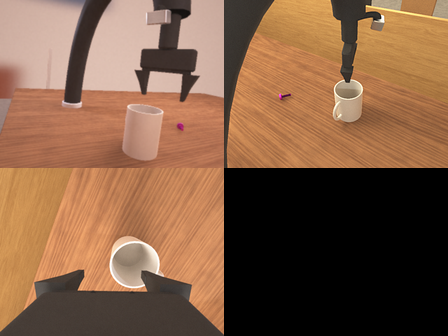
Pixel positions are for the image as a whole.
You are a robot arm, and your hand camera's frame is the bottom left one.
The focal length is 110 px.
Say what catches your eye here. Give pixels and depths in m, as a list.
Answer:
- mug [132,261]: 0.304 m

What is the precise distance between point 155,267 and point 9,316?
1.161m

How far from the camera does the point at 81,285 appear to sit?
33.1 cm

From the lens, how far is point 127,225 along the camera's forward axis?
0.287 metres

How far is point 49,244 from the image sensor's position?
30.6 centimetres

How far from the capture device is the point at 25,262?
0.707 meters

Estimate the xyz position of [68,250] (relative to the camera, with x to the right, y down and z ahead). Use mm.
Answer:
(-125, -4, 308)

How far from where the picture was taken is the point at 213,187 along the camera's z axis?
26.0 cm

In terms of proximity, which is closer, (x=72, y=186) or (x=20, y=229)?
(x=72, y=186)

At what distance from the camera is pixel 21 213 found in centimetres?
51.6

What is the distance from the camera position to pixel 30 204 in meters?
0.536

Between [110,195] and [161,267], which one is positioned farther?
[161,267]

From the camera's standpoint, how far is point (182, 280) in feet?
1.038

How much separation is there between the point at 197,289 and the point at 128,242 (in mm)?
292

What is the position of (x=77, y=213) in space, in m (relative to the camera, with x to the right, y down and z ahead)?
(-0.090, -0.101, 0.284)

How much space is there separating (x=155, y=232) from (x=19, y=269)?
0.824m

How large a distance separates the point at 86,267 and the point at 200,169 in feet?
1.235

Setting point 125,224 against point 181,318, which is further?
point 125,224
